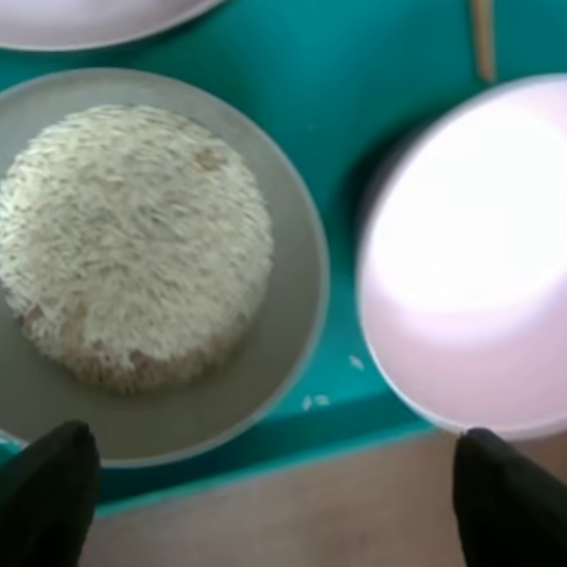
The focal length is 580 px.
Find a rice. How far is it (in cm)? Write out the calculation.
Pixel: (132, 231)
Opposite edges: (10, 170), (251, 321)
Size in the image = √((251 - 10)² + (321 - 170)²) = 284 px
True size ≈ 9.4 cm
Depth = focal length · true size / size in the image = 580 · 9.4 / 284 = 19.2 cm
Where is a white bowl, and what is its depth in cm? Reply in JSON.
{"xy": [539, 237], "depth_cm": 21.7}
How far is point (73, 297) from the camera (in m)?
0.199
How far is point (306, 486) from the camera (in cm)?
25.6
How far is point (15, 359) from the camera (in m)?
0.195
